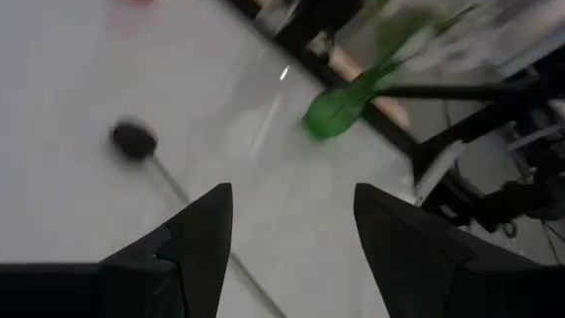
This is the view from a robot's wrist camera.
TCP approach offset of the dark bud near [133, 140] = 20 cm
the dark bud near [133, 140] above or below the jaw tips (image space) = above
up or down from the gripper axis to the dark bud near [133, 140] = down
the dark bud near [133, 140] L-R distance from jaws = left 14 cm
